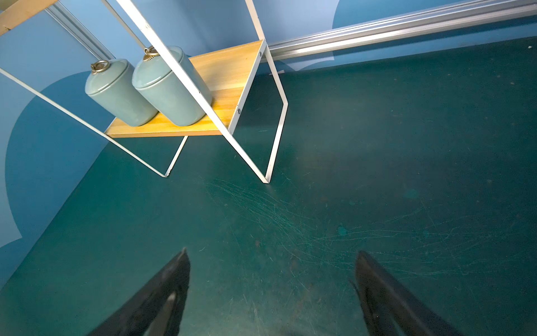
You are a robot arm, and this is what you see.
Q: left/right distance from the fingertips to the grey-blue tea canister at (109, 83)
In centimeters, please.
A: Left by 23.8cm.
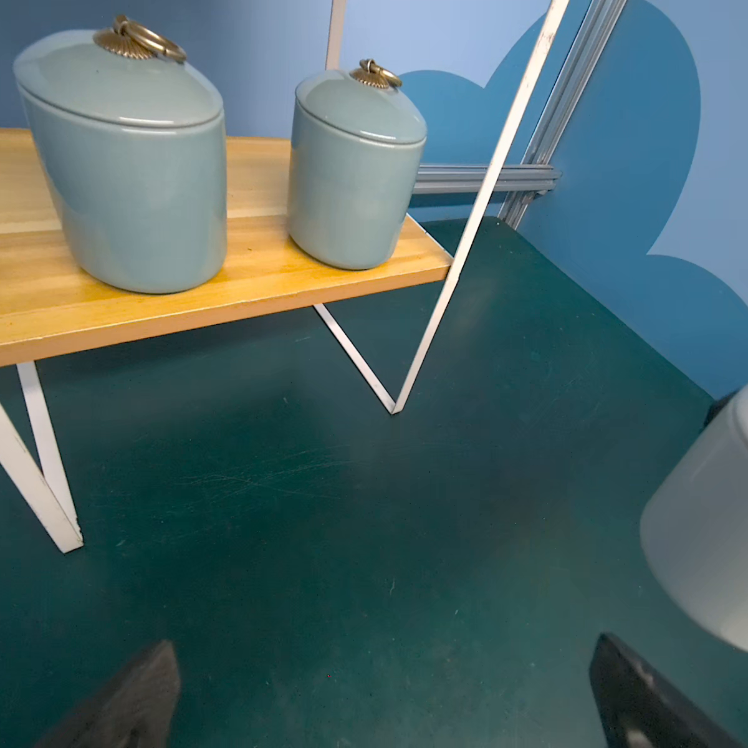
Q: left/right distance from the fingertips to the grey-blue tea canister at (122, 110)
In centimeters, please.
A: Left by 9.6cm.
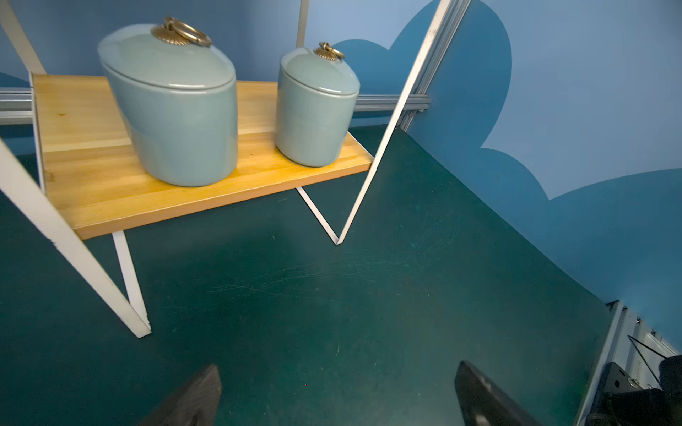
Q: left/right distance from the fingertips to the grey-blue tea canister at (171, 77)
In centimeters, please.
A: Left by 9.6cm.
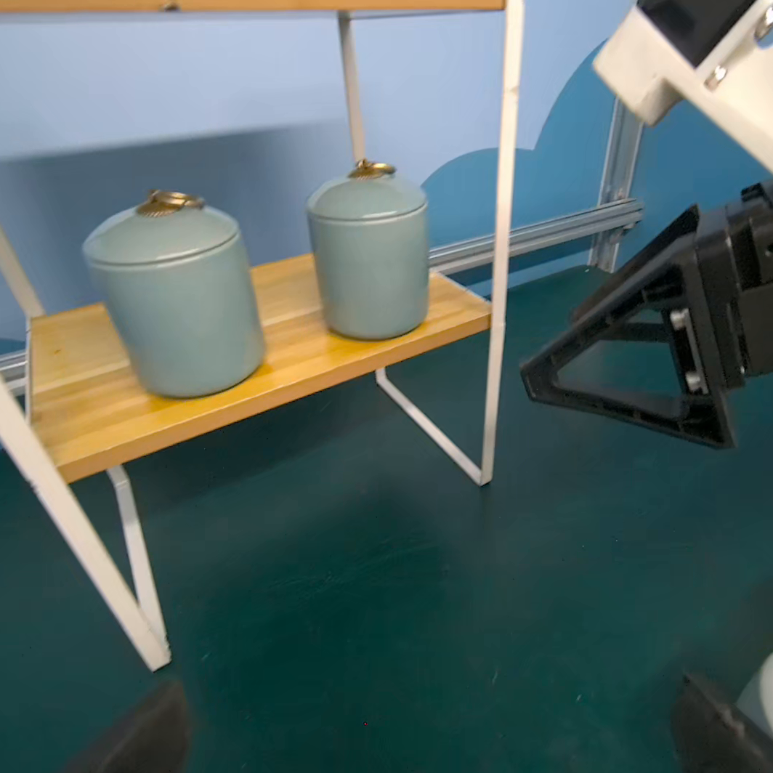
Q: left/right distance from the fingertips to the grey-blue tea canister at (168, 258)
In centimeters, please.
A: Left by 12.1cm.
